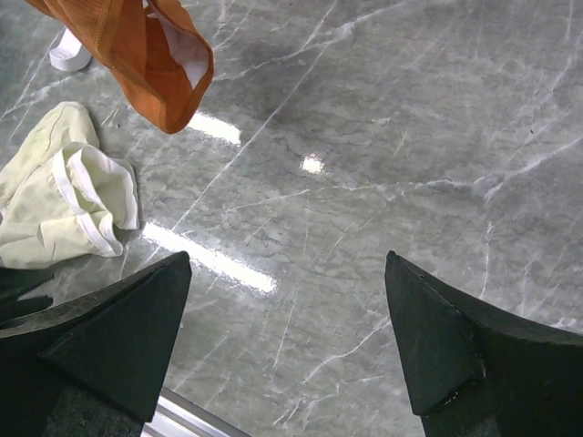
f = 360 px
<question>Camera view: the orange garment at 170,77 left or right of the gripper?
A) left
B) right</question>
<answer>A</answer>
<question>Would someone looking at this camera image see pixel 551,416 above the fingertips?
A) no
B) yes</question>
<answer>A</answer>
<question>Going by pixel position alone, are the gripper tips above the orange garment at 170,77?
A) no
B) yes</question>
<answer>A</answer>
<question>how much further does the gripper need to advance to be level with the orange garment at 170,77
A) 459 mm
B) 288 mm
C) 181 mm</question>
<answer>C</answer>
